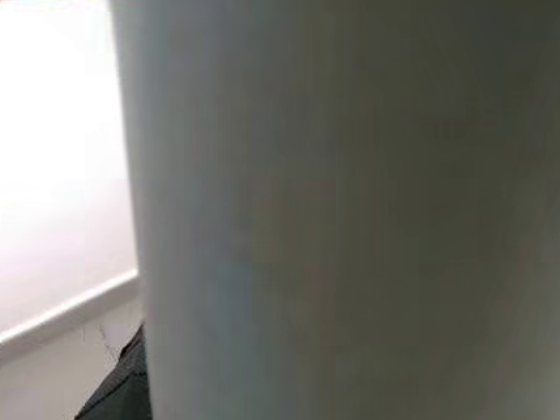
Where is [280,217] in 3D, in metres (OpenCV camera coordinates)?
(0.000, 0.001, 0.051)

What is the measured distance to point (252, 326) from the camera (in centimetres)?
5.3

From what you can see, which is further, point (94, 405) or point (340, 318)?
point (94, 405)

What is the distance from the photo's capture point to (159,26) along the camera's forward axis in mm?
51

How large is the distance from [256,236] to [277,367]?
0.045 ft

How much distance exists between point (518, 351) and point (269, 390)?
2.5cm

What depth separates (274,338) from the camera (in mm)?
52

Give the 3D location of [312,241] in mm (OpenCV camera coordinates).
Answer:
(3, 3, 50)

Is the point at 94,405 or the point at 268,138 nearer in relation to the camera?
the point at 268,138

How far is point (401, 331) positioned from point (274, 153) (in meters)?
0.021

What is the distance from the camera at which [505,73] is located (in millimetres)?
47

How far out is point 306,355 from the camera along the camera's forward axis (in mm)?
52

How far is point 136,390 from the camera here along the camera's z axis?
0.232 feet

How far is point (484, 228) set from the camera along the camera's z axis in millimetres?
49

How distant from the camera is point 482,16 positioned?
0.047 m

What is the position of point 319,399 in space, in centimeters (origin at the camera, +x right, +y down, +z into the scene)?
(0.4, 1.9, 5.3)

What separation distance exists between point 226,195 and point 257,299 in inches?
0.42

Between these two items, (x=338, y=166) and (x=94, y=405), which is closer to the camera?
(x=338, y=166)

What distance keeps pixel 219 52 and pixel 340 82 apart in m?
0.012

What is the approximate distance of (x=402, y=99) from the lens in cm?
4.7
